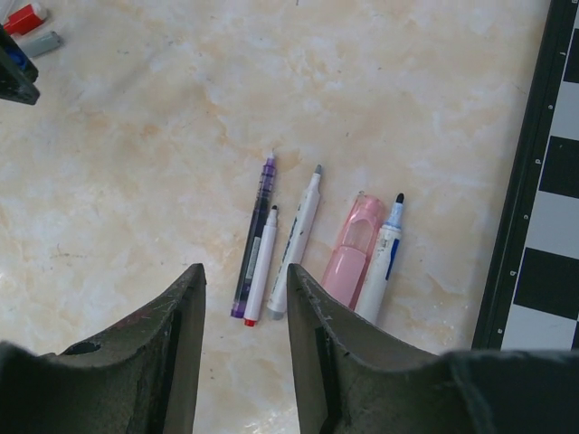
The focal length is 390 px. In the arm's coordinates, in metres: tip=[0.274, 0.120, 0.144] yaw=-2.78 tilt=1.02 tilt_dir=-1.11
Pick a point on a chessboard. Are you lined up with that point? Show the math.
Chessboard: pixel (562, 296)
Going straight down, the gripper lands at: (278, 275)
Gap right in the picture ≈ 0.171 m
Gap up in the picture ≈ -0.011 m
Picture right, in the arm's axes = (cos(yaw), sin(yaw)) = (cos(-2.78), sin(-2.78)) = (-0.935, -0.354)
Picture up, in the arm's axes = (-sin(yaw), cos(yaw)) = (0.354, -0.935)
Move = gap right × picture right + gap up × picture up = 0.171 × (-0.935, -0.354) + (-0.011) × (0.354, -0.935) = (-0.164, -0.050) m
New position = tip + move = (0.274, 0.120) + (-0.164, -0.050) = (0.110, 0.070) m
Length of the move = √((-0.164)² + (-0.050)²) = 0.171 m
Lined up (within 0.02 m)? 0.171 ≥ 0.02, so no
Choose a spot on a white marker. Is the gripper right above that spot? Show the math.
White marker: pixel (311, 196)
Going straight down, the gripper lands at: (278, 275)
Gap right in the picture ≈ 0.024 m
Gap up in the picture ≈ 0.054 m
Picture right, in the arm's axes = (cos(yaw), sin(yaw)) = (cos(-2.78), sin(-2.78)) = (-0.935, -0.354)
Picture up, in the arm's axes = (-sin(yaw), cos(yaw)) = (0.354, -0.935)
Move = gap right × picture right + gap up × picture up = 0.024 × (-0.935, -0.354) + 0.054 × (0.354, -0.935) = (-0.003, -0.059) m
New position = tip + move = (0.274, 0.120) + (-0.003, -0.059) = (0.271, 0.061) m
Length of the move = √((-0.003)² + (-0.059)²) = 0.059 m
Lined up (within 0.02 m)? 0.059 ≥ 0.02, so no
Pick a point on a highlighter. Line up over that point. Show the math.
Highlighter: pixel (351, 255)
Going straight down, the gripper lands at: (278, 275)
Gap right in the picture ≈ 0.050 m
Gap up in the picture ≈ 0.013 m
Picture right, in the arm's axes = (cos(yaw), sin(yaw)) = (cos(-2.78), sin(-2.78)) = (-0.935, -0.354)
Picture up, in the arm's axes = (-sin(yaw), cos(yaw)) = (0.354, -0.935)
Move = gap right × picture right + gap up × picture up = 0.050 × (-0.935, -0.354) + 0.013 × (0.354, -0.935) = (-0.042, -0.030) m
New position = tip + move = (0.274, 0.120) + (-0.042, -0.030) = (0.232, 0.090) m
Length of the move = √((-0.042)² + (-0.030)²) = 0.052 m
Lined up before moving (within 0.02 m)? 0.052 ≥ 0.02, so no
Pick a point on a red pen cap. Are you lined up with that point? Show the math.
Red pen cap: pixel (18, 20)
Going straight down, the gripper lands at: (278, 275)
Gap right in the picture ≈ -0.219 m
Gap up in the picture ≈ 0.212 m
Picture right, in the arm's axes = (cos(yaw), sin(yaw)) = (cos(-2.78), sin(-2.78)) = (-0.935, -0.354)
Picture up, in the arm's axes = (-sin(yaw), cos(yaw)) = (0.354, -0.935)
Move = gap right × picture right + gap up × picture up = -0.219 × (-0.935, -0.354) + 0.212 × (0.354, -0.935) = (0.280, -0.121) m
New position = tip + move = (0.274, 0.120) + (0.280, -0.121) = (0.554, -0.001) m
Length of the move = √(0.280² + (-0.121)²) = 0.305 m
Lined up (within 0.02 m)? 0.305 ≥ 0.02, so no
